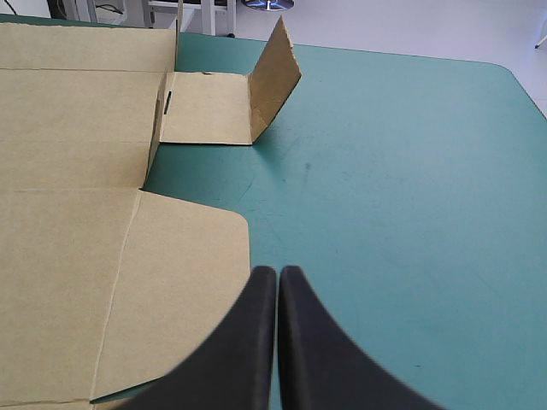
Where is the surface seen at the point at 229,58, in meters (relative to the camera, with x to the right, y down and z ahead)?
(-0.067, -0.197, 0.659)

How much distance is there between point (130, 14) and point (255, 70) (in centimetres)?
163.4

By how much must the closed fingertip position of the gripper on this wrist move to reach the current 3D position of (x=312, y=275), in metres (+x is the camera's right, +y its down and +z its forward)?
(0.030, 0.040, 0.214)

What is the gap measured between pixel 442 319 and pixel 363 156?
0.680 ft

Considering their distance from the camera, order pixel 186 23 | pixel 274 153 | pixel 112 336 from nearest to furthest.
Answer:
pixel 112 336, pixel 274 153, pixel 186 23

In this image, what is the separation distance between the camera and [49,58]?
0.61m

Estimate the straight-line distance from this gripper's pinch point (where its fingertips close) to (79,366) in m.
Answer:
0.21

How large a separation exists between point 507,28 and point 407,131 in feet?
8.67

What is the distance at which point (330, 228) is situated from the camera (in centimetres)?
38.0

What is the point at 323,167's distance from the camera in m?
0.45

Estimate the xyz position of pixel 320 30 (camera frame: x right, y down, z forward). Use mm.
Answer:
(275, -896, 2451)

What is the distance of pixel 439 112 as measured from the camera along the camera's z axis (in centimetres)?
56.3

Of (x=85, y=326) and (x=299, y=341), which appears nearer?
(x=299, y=341)

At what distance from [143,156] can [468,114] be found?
0.42 metres

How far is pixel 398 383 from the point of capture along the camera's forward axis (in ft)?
0.22

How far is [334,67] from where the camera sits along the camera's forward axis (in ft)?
2.15

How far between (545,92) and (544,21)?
1117 millimetres

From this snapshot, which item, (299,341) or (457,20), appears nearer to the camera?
(299,341)

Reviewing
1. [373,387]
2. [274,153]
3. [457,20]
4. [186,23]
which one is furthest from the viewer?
[457,20]

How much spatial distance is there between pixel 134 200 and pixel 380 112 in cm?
33.4

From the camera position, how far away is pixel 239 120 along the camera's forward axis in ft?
1.69

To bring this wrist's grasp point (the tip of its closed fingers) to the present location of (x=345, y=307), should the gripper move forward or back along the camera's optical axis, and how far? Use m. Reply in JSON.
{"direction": "forward", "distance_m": 0.194}

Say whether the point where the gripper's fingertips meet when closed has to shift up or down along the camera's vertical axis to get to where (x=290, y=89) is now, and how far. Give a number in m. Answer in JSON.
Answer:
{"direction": "up", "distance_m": 0.132}

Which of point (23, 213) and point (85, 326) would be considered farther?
point (23, 213)

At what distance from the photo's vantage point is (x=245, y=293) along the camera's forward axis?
10.0 centimetres

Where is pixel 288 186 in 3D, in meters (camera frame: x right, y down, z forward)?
(0.016, 0.001, 0.423)

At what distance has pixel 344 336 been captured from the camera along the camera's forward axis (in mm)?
83
